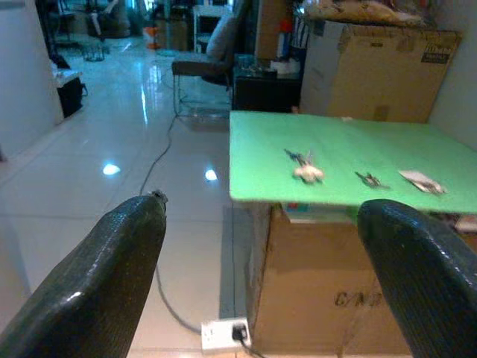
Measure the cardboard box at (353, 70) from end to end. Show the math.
Physical span ≈ 43.6 cm
Endpoints: (305, 67), (443, 78)
Apparent span = √((443 - 305)² + (78 - 67)²) = 138 px
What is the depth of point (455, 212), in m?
0.520
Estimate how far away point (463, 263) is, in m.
0.063
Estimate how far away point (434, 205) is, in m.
0.529
